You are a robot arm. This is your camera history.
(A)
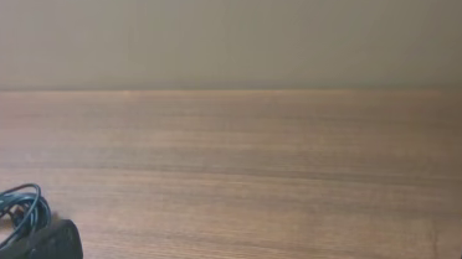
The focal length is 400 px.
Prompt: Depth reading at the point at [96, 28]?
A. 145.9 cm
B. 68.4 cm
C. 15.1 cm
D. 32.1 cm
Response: B.

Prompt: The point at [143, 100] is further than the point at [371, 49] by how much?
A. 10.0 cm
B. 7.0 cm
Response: A.

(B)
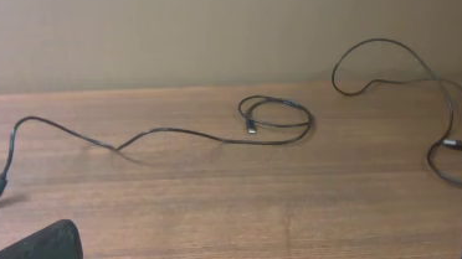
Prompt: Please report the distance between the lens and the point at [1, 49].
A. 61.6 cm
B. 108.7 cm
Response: A.

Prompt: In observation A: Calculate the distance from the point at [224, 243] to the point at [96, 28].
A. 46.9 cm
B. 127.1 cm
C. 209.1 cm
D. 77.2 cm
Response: A.

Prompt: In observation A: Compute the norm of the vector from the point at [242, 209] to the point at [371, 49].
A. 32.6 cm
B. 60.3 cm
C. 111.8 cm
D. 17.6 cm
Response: A.

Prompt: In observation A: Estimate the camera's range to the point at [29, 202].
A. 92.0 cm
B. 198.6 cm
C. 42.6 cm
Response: C.

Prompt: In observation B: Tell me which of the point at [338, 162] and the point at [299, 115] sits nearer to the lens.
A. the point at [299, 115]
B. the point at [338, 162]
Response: B.

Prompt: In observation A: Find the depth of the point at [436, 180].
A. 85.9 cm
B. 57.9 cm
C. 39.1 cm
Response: C.

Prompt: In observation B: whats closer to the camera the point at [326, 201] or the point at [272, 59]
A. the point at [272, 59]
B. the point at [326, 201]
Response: B.

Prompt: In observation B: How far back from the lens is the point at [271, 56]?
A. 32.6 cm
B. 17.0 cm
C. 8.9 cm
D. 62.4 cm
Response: D.

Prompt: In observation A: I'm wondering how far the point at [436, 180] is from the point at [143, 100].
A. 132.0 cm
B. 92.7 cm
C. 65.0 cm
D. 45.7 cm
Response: D.

